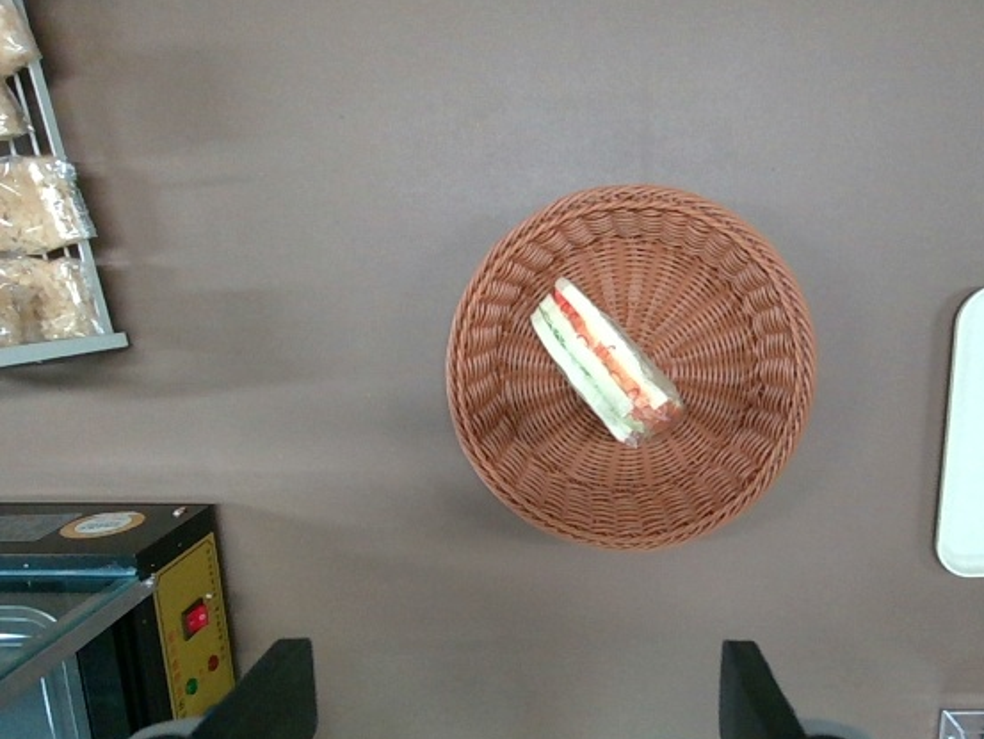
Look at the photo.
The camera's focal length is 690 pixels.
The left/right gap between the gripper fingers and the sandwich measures 0.035 m right.
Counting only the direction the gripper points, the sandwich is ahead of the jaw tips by 0.353 m.
